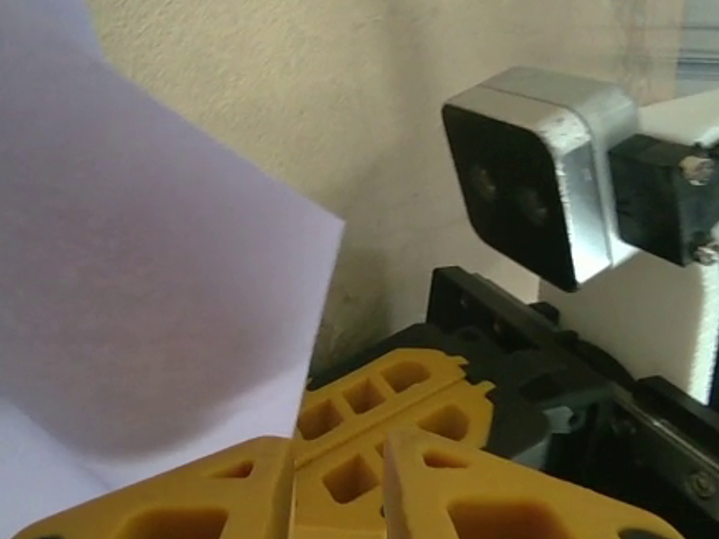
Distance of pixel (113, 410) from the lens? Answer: 0.10 meters.
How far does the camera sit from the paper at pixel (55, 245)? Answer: 0.09 meters.
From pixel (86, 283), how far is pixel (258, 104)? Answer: 0.06 meters.
